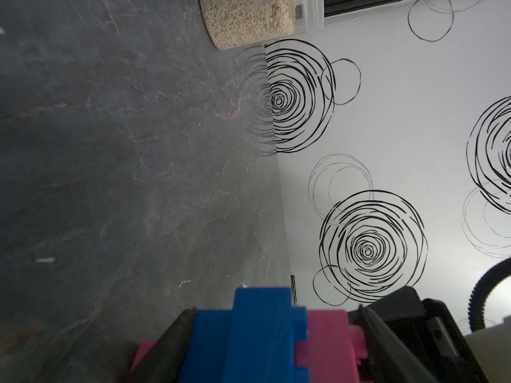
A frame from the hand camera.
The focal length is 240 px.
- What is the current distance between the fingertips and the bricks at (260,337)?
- 3.0 cm.
